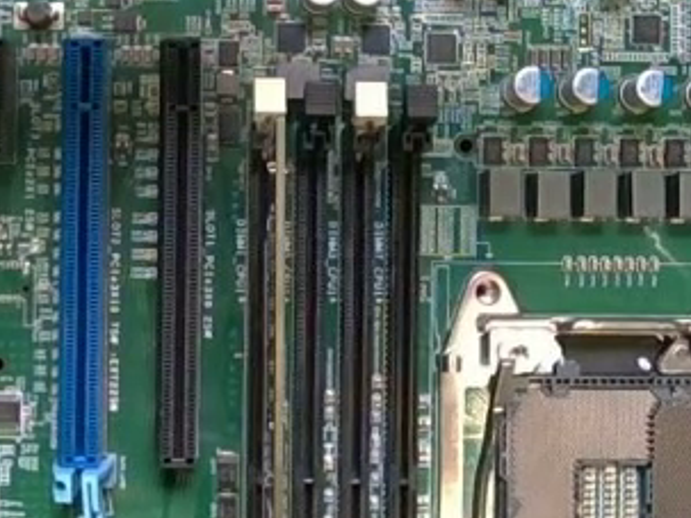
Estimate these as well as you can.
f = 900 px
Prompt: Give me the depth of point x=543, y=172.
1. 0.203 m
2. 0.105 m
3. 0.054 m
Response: 1. 0.203 m

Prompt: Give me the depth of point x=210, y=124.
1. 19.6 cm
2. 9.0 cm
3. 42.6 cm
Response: 1. 19.6 cm

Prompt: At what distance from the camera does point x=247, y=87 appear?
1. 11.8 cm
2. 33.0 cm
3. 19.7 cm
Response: 3. 19.7 cm

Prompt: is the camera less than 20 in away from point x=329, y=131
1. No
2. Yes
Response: 2. Yes

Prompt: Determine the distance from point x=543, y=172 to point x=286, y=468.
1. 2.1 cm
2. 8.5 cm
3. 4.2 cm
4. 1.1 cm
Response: 2. 8.5 cm

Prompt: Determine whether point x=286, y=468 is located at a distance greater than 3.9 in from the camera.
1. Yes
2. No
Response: 1. Yes

